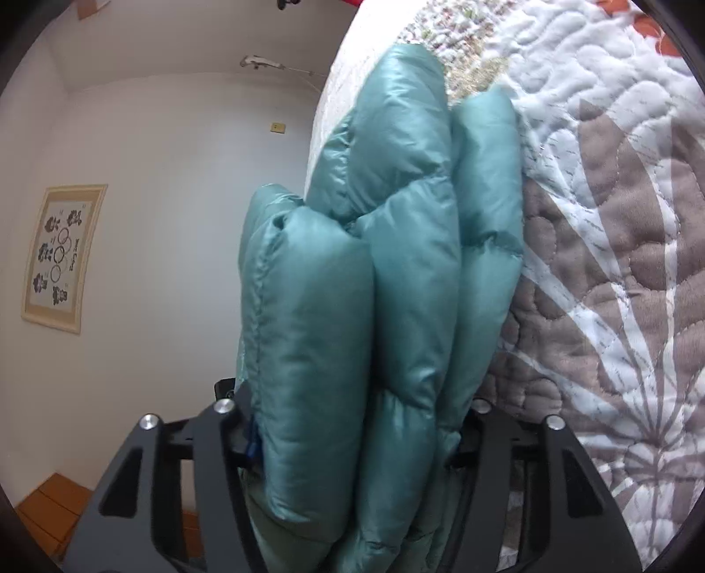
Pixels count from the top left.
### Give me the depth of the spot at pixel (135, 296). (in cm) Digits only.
110.9

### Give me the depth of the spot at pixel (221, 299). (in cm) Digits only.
129.9

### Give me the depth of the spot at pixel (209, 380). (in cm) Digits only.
121.5

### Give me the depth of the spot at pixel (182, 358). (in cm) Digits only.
117.4

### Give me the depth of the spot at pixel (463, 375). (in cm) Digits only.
7.2

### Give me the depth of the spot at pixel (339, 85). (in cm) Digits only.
53.9

